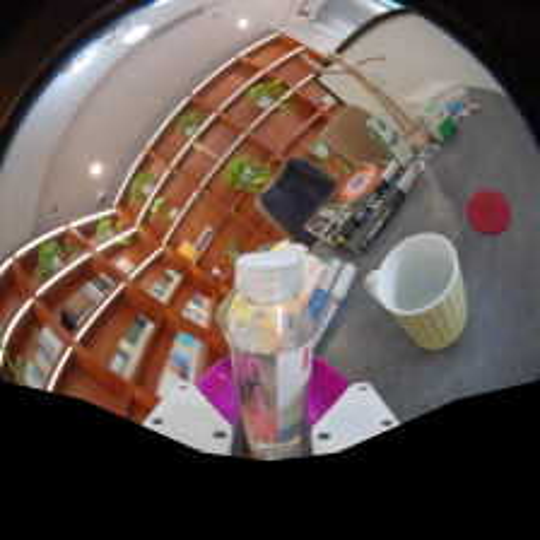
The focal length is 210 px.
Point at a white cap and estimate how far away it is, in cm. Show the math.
Pixel: (268, 273)
Edges: (237, 276), (302, 276)
Apparent size = 302 - 237 = 65 px
Real size: about 2.8 cm
Depth = focal length * real size / apparent size = 210 * 2.8 / 65 = 9.0 cm
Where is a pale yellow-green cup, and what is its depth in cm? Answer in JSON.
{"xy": [420, 283], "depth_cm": 17.3}
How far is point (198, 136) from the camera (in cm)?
182.2
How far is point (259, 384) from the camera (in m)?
0.092
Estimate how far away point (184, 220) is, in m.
2.224
